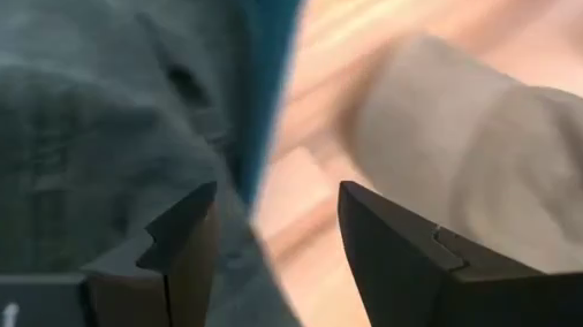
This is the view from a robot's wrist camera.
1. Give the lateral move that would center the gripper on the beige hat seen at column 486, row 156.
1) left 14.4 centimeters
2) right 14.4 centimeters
2)
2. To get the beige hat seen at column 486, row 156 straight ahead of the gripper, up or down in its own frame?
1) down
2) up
1)
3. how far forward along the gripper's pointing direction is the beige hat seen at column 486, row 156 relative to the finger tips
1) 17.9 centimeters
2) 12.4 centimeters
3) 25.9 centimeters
2)
